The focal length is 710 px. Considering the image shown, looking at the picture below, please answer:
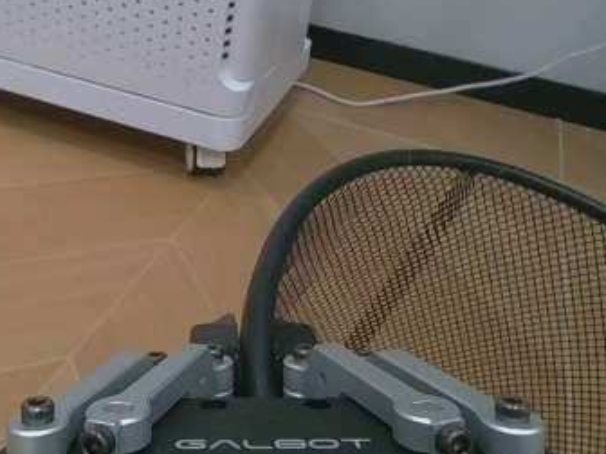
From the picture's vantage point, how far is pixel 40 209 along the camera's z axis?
747 millimetres

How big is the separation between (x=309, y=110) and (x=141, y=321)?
1.769ft

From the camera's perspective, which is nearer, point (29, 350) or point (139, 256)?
point (29, 350)

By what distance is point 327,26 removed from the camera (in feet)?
4.069

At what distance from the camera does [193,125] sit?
0.794 m

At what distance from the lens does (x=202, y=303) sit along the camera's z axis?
67.6cm

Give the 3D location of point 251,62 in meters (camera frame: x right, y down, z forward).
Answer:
(-0.056, -0.181, 0.764)

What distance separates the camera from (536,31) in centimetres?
115.2

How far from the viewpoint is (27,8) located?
77.3 cm

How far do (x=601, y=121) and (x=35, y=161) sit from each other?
0.882 metres

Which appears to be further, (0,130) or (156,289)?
(0,130)

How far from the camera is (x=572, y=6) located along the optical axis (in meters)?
1.118

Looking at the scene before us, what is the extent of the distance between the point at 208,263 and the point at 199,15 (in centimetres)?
26.1

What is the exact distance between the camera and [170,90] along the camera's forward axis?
0.780m

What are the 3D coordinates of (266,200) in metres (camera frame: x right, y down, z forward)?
(-0.045, -0.032, 0.849)

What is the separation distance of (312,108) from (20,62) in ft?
1.482

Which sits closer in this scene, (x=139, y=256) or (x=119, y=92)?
(x=139, y=256)
